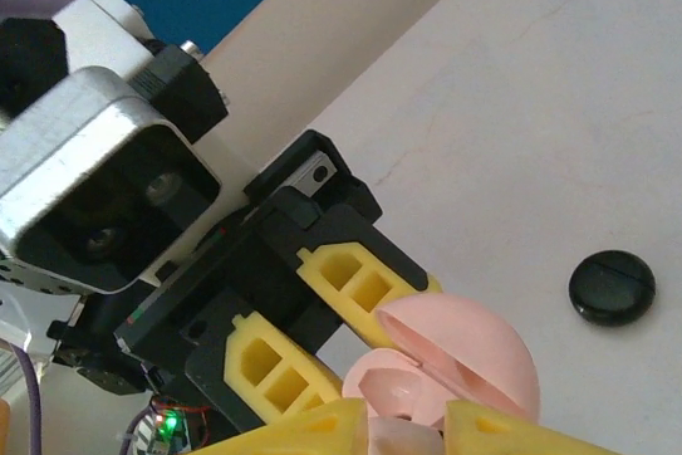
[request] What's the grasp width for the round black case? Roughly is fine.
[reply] 5 cm.
